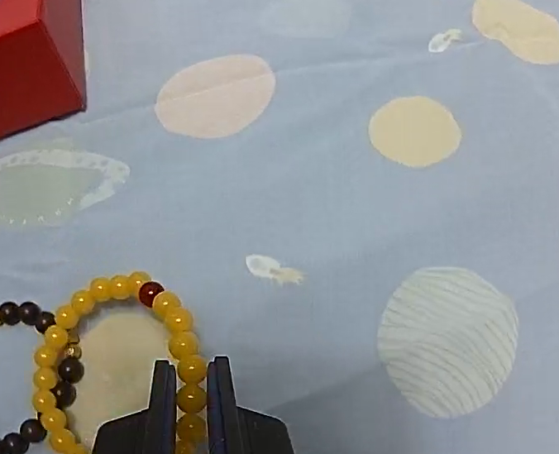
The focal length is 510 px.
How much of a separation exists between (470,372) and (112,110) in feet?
0.547

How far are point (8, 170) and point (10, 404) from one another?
0.098 metres

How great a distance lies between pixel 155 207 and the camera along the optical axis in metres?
0.177

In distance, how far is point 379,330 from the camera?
0.153 meters

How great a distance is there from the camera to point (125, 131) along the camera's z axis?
19.5 centimetres

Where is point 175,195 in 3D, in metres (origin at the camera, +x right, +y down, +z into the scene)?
(-0.037, -0.011, 0.179)

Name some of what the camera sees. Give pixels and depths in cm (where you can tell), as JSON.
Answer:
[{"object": "spotted blue cloth", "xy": [355, 193], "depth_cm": 17.6}, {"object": "amber-yellow round-bead bracelet", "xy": [107, 358]}]

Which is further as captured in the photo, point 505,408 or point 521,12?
point 521,12

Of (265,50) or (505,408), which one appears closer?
(505,408)

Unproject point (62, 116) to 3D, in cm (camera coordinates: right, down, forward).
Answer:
(-9.1, -4.9, 20.2)

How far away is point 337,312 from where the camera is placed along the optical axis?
6.15 inches

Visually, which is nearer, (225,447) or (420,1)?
(225,447)

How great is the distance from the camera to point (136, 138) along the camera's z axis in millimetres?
193

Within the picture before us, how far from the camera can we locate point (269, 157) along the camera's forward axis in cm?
18.5

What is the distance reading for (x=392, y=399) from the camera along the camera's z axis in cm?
14.3

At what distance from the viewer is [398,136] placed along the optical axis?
0.611ft

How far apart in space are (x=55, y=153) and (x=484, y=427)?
0.186 m

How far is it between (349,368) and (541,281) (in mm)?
72
